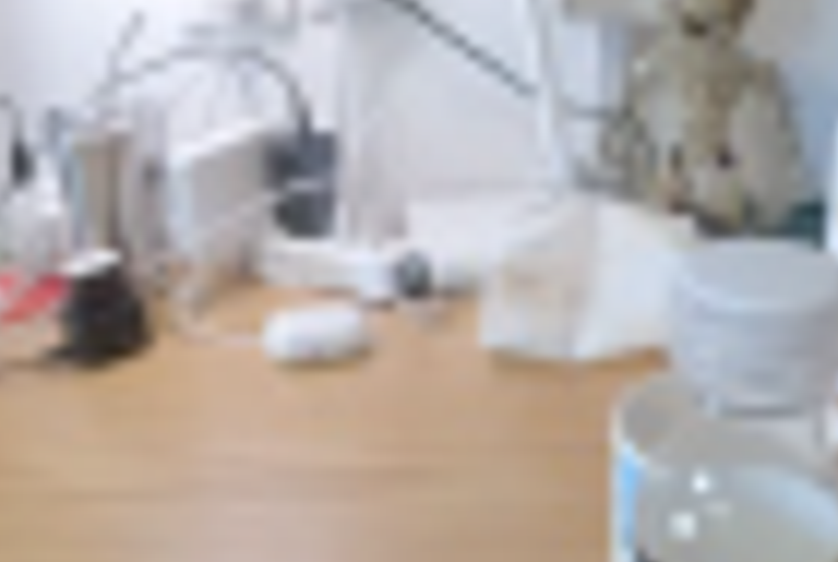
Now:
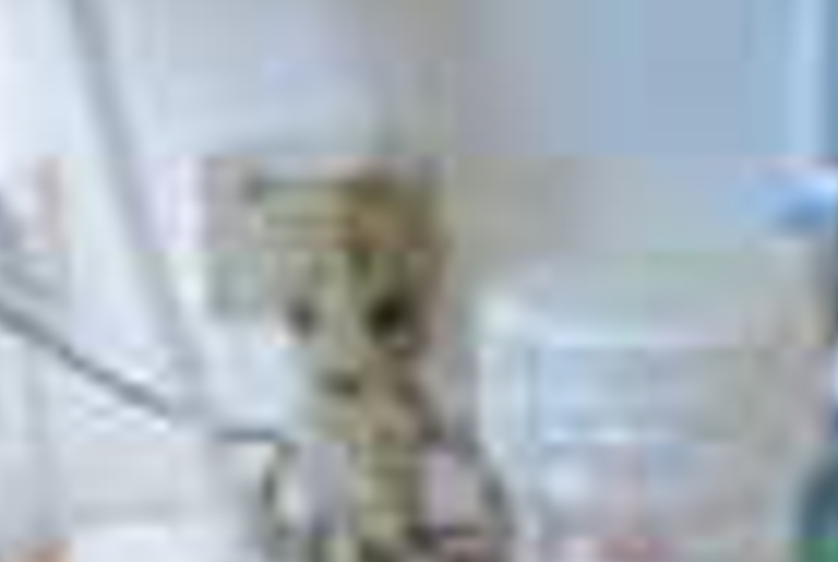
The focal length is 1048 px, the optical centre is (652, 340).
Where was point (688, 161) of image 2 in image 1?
out of view
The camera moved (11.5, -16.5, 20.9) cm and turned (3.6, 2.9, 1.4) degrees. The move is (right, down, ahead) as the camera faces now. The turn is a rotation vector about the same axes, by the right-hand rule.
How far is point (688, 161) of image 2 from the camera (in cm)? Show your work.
Match in image 1: out of view, so can't triangulate
Depth by eye ≈ 56.2 cm
